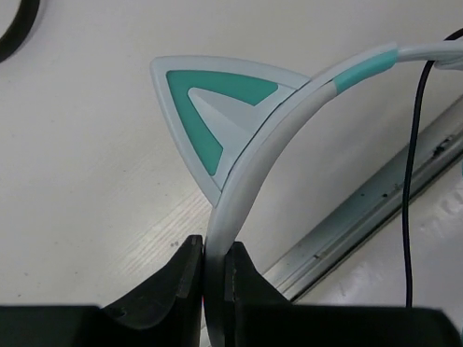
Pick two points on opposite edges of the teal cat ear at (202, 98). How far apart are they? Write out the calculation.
Real size ≈ 4.3 cm
Edges: (153, 61), (253, 136)
Size in pixels = sqrt((253 - 153)^2 + (136 - 61)^2) = 125 px
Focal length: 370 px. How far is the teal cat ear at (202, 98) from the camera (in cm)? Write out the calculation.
Distance from the camera = focal length * real size / size in pixels = 370 * 4.3 / 125 = 12.7 cm
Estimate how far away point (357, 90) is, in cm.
35.3
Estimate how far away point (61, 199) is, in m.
0.394
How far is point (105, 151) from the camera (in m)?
0.385
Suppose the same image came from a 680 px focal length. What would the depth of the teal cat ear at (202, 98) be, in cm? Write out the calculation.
Distance from the camera = focal length * real size / size in pixels = 680 * 4.3 / 125 = 23.4 cm
